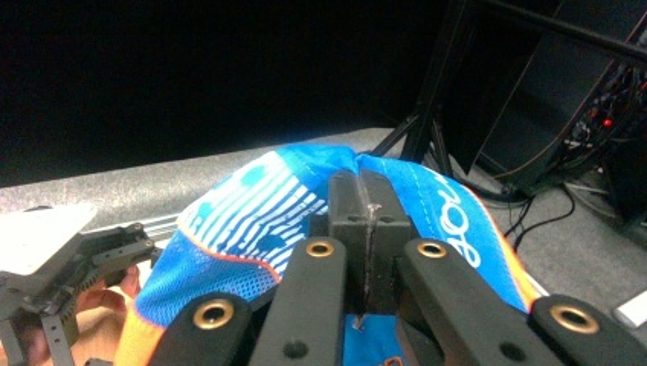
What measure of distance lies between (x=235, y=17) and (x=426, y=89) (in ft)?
2.761

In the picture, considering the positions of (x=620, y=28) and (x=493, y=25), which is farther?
(x=493, y=25)

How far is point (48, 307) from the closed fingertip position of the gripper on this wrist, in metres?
0.246

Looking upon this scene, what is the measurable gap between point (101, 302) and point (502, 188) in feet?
5.378

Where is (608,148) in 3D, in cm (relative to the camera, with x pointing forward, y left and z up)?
(161.8, -140.2, 16.7)

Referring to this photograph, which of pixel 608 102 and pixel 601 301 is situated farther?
pixel 608 102

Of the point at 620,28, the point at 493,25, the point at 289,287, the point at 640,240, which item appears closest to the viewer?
the point at 289,287

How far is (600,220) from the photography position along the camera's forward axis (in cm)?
154.1

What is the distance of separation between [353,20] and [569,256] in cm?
126.4

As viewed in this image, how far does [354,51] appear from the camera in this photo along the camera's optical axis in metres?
1.198

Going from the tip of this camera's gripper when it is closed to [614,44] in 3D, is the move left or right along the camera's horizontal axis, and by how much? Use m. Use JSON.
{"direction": "right", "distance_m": 0.712}

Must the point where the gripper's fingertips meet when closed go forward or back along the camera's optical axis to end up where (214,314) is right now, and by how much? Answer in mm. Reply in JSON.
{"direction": "back", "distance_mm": 51}

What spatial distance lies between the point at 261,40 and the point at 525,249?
1286mm

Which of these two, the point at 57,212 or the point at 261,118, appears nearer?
the point at 57,212

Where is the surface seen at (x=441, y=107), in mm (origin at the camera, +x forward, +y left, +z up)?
(1470, -527, 334)

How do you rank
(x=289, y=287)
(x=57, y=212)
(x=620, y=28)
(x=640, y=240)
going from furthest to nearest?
1. (x=640, y=240)
2. (x=620, y=28)
3. (x=57, y=212)
4. (x=289, y=287)

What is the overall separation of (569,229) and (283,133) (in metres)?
1.332

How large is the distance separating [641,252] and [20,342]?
197.3 centimetres

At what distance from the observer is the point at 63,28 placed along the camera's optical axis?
796 millimetres

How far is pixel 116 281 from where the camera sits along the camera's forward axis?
0.956ft

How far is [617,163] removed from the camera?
1536mm

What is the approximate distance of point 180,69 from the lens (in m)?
0.980

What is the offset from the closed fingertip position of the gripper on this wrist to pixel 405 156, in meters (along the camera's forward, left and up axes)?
(1.493, -0.389, 0.134)

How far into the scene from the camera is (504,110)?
131.0 cm

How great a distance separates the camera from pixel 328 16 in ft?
3.519

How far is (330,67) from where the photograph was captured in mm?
1204

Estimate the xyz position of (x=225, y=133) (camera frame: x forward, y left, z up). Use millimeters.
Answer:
(1196, 352, 177)
